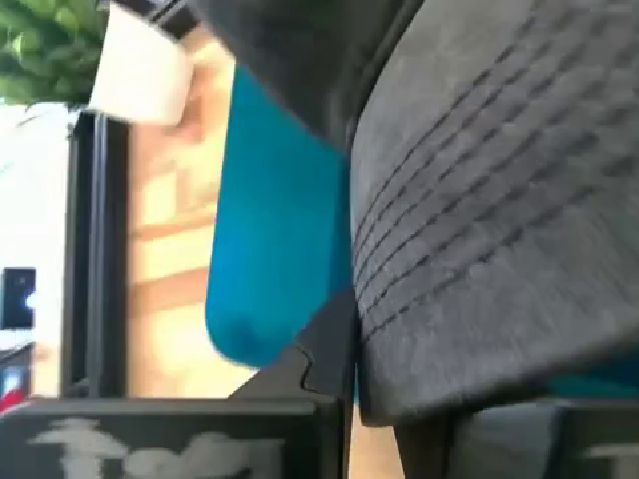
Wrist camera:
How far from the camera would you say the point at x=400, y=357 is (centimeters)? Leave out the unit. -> 7.2
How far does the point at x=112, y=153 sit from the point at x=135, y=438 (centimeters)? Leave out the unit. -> 42.2
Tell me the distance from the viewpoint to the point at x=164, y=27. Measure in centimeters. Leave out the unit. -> 36.3
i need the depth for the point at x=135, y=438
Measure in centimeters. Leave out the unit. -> 3.4
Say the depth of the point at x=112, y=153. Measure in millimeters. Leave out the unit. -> 406
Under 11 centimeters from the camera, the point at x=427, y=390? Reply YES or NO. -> YES.
